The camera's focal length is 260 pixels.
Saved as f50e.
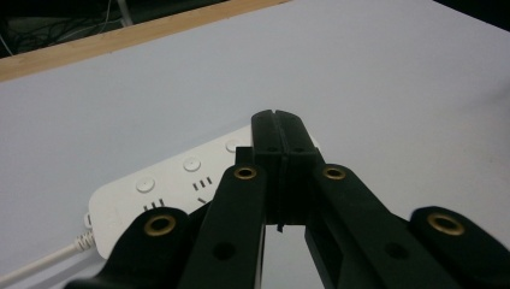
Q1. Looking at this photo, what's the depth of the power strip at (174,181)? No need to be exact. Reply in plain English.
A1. The depth of the power strip at (174,181) is 22 cm.

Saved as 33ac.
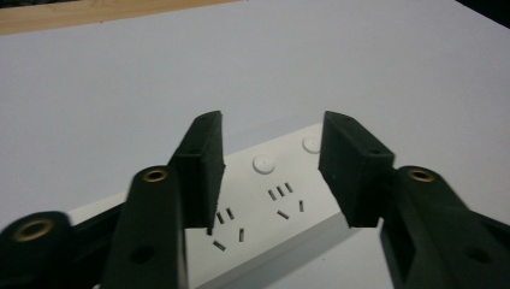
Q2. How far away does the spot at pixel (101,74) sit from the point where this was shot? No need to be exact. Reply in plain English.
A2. The spot at pixel (101,74) is at a depth of 26 cm.

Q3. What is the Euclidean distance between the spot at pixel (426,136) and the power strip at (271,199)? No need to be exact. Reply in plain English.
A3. Between the spot at pixel (426,136) and the power strip at (271,199), the distance is 20 cm.

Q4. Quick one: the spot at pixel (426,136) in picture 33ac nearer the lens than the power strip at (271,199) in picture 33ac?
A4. No.

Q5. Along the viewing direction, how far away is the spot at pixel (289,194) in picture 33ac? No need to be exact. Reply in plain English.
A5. The spot at pixel (289,194) in picture 33ac sits 17 cm from the camera.

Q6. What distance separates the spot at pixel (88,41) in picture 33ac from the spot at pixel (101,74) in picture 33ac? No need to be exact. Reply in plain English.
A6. A string stretched from the spot at pixel (88,41) in picture 33ac to the spot at pixel (101,74) in picture 33ac would measure 6 cm.

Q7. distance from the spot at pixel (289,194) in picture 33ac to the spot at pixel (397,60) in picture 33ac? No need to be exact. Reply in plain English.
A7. distance from the spot at pixel (289,194) in picture 33ac to the spot at pixel (397,60) in picture 33ac is roughly 29 cm

